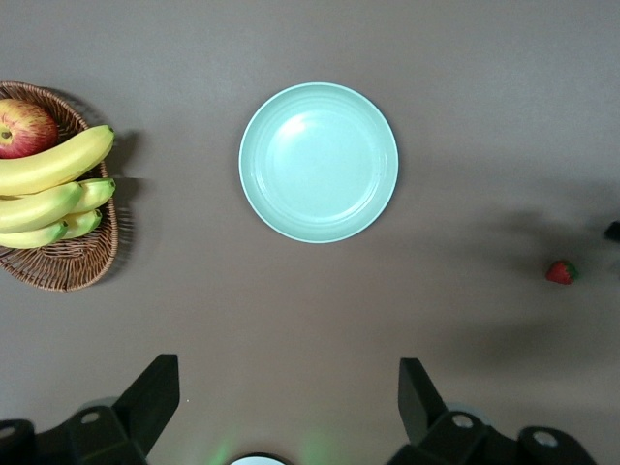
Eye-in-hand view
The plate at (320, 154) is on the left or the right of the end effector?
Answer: Right.
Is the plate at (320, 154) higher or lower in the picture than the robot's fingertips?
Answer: Higher.
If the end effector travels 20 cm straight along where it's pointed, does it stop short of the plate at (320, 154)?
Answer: Yes.
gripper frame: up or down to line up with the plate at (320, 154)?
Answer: Up.
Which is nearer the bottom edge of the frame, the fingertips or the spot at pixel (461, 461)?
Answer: The spot at pixel (461, 461).
